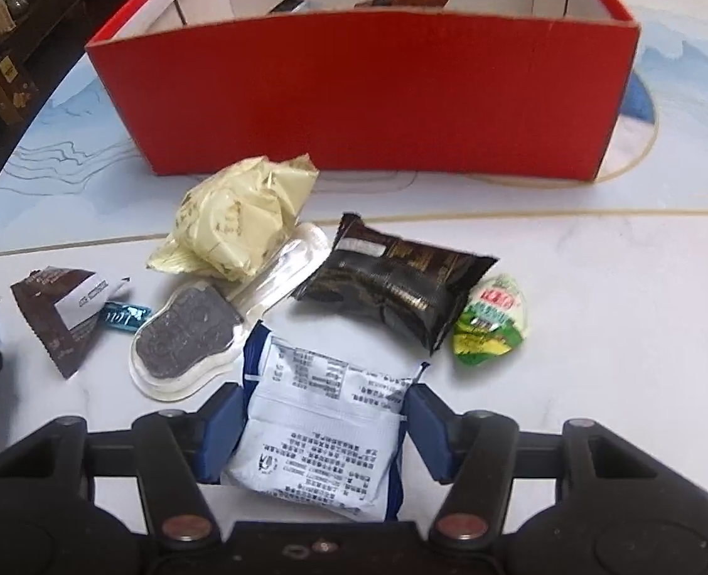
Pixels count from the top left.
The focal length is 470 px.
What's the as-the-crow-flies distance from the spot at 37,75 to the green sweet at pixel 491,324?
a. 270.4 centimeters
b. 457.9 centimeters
a
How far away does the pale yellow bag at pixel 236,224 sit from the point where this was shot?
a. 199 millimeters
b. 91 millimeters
a
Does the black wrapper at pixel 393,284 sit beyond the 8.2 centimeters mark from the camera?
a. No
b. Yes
b
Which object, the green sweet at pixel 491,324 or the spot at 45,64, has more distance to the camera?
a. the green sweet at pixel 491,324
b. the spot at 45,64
b
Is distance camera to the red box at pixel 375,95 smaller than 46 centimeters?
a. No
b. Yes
b
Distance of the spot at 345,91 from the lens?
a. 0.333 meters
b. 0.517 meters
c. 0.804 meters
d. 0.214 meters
d
